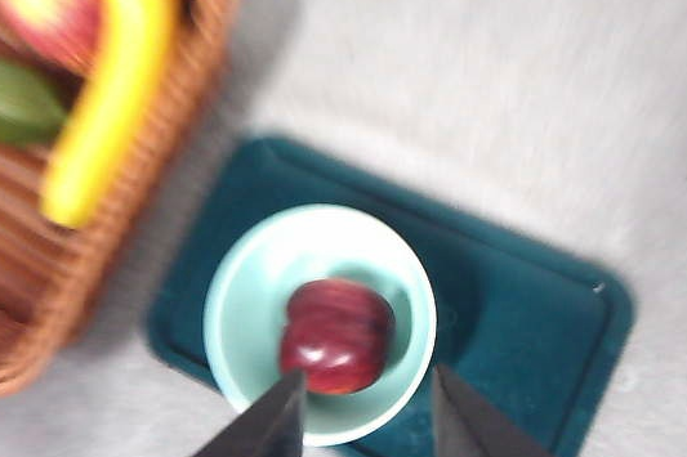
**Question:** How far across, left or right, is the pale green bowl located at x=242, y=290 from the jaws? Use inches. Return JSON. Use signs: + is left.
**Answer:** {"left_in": 2.8}

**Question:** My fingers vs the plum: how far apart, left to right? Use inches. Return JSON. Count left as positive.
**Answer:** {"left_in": 0.6}

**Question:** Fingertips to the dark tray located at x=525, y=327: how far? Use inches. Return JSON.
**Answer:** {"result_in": 9.0}

